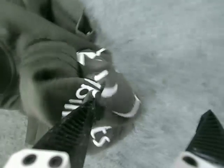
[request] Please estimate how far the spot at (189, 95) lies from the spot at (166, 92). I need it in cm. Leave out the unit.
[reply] 2.6
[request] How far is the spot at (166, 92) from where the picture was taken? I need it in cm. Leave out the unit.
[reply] 17.9
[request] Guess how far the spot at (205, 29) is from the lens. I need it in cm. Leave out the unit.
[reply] 15.0
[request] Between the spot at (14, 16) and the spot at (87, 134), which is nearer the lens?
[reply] spot at (87, 134)
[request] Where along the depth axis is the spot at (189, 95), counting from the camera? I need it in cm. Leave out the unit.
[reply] 17.9
